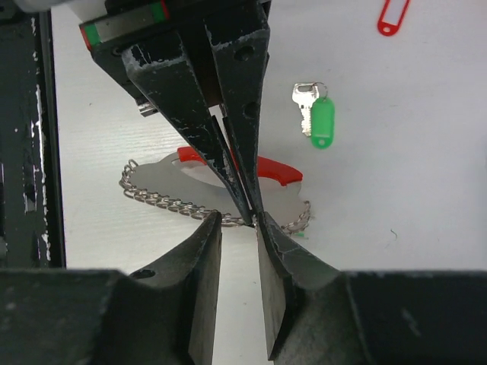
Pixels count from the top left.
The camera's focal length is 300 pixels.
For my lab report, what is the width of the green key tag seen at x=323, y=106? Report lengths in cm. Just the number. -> 2.1
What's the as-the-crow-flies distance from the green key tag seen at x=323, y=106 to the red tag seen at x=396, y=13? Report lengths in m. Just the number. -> 0.123
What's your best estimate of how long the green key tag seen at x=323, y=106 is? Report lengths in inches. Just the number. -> 1.9
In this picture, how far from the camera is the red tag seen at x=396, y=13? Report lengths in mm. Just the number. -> 289
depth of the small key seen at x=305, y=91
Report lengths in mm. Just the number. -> 283
